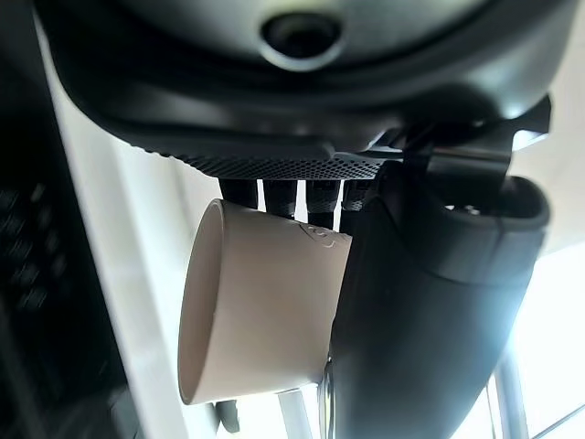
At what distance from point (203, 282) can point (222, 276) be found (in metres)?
0.061

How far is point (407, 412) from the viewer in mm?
74

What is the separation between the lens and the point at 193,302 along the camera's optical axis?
15.1cm

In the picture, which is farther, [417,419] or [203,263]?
[203,263]

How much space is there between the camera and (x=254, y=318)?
101 mm

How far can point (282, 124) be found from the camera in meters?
0.056

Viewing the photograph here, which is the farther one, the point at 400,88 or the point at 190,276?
the point at 190,276

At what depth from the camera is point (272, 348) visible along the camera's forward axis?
0.340ft

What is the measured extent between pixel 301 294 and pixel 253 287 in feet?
0.063

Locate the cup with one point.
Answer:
[260, 303]

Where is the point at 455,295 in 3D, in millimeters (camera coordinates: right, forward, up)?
(32, 60, -14)

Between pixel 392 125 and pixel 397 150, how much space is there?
0.048 feet

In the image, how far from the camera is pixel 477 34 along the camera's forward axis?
40mm

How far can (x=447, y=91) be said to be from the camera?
0.157 feet

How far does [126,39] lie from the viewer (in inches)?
1.75

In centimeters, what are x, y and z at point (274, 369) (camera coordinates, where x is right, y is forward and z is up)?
(-1.2, 10.4, -5.2)

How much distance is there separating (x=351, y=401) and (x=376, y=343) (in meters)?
0.023
